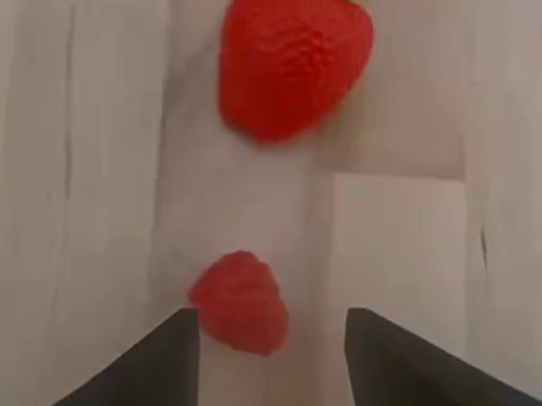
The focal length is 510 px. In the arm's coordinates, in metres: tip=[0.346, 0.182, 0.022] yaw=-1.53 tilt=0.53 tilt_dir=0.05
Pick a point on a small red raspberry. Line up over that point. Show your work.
Small red raspberry: pixel (239, 301)
Spot straight below the gripper: (274, 324)
Error right in the picture ≈ -0.009 m
Error up in the picture ≈ 0.005 m
Picture right, in the arm's axes = (cos(yaw), sin(yaw)) = (cos(-1.53), sin(-1.53)) = (0.041, -0.999)
Picture up, in the arm's axes = (-sin(yaw), cos(yaw)) = (0.999, 0.041)
Move = error right × picture right + error up × picture up = -0.009 × (0.041, -0.999) + 0.005 × (0.999, 0.041) = (0.005, 0.009) m
New position = tip + move = (0.346, 0.182) + (0.005, 0.009) = (0.351, 0.191) m
Length of the move = √(0.005² + 0.009²) = 0.010 m
Already lined up (within 0.02 m)? 0.010 < 0.02, so yes
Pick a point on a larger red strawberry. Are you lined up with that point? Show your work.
Larger red strawberry: pixel (294, 50)
Spot straight below the gripper: (274, 324)
Error right in the picture ≈ 0.005 m
Error up in the picture ≈ 0.066 m
Picture right, in the arm's axes = (cos(yaw), sin(yaw)) = (cos(-1.53), sin(-1.53)) = (0.041, -0.999)
Picture up, in the arm's axes = (-sin(yaw), cos(yaw)) = (0.999, 0.041)
Move = error right × picture right + error up × picture up = 0.005 × (0.041, -0.999) + 0.066 × (0.999, 0.041) = (0.066, -0.002) m
New position = tip + move = (0.346, 0.182) + (0.066, -0.002) = (0.412, 0.180) m
Length of the move = √(0.066² + (-0.002)²) = 0.066 m
Lined up (within 0.02 m)? 0.066 ≥ 0.02, so no
